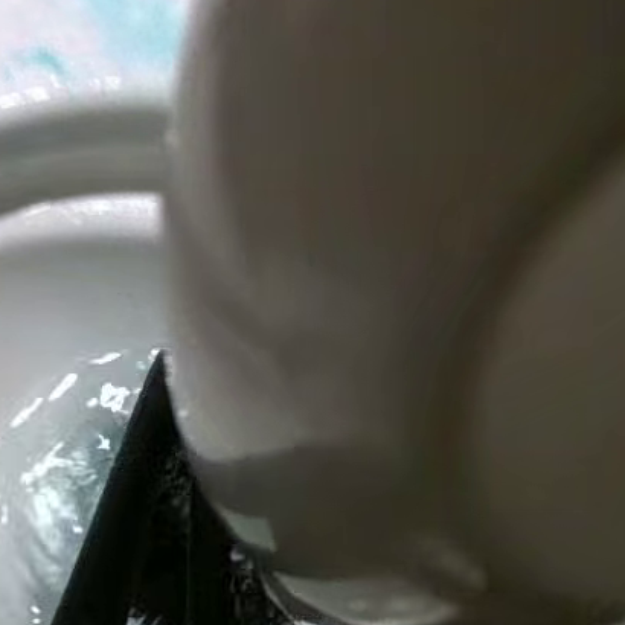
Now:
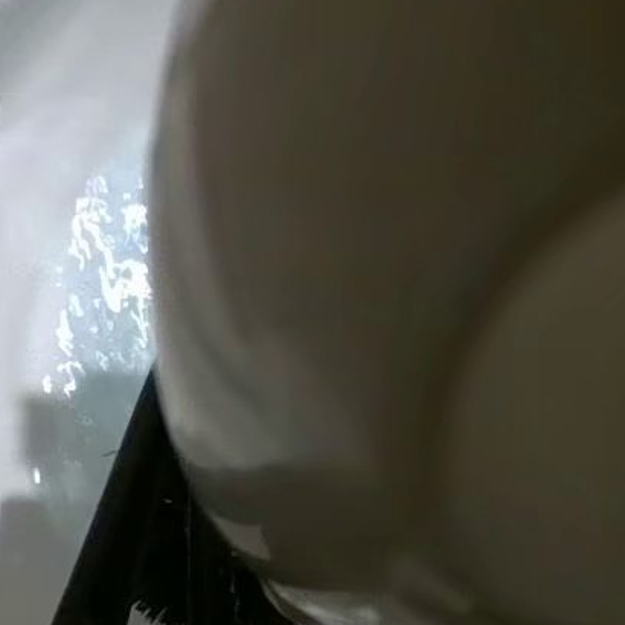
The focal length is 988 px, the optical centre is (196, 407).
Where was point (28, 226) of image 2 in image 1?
out of view
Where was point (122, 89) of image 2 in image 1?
out of view
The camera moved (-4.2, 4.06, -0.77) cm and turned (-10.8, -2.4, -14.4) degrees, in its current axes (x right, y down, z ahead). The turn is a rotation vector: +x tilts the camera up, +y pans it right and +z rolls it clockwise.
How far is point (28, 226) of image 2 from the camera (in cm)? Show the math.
Match in image 1: out of view, so can't triangulate
Depth by eye ~ 38.2 cm
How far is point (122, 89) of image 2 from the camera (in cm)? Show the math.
Match in image 1: out of view, so can't triangulate
Depth by eye ~ 37.9 cm
